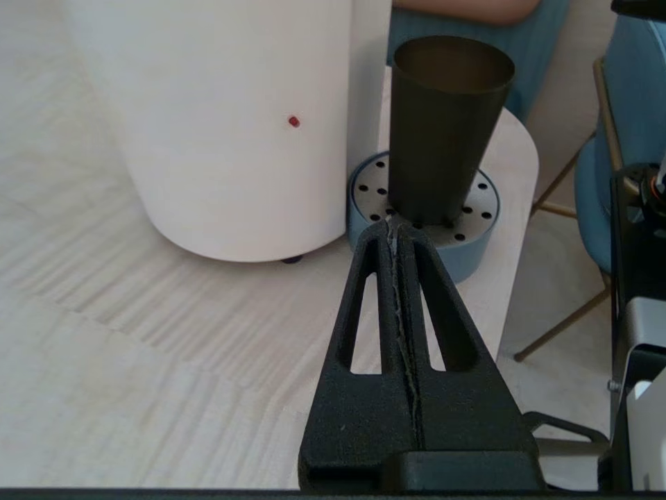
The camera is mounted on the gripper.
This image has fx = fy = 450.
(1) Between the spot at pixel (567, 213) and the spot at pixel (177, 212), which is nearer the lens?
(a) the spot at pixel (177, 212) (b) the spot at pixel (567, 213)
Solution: (a) the spot at pixel (177, 212)
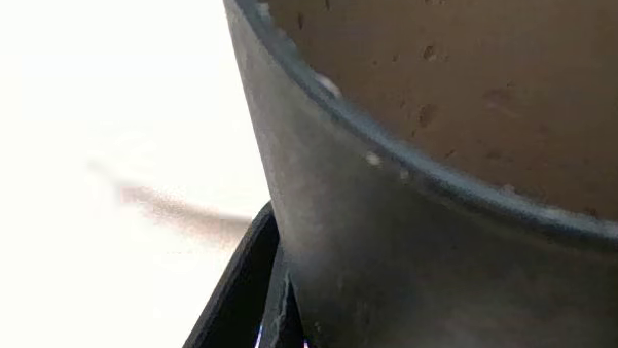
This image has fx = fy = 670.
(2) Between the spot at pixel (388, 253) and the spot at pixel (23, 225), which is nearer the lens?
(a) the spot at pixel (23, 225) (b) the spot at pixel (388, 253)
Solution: (b) the spot at pixel (388, 253)
